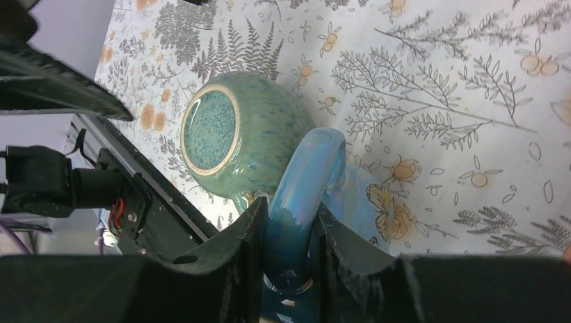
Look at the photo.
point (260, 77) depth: 0.225 metres
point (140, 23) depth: 0.514 metres
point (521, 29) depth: 0.186 metres
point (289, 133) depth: 0.216 metres
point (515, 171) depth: 0.181 metres
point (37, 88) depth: 0.135 metres
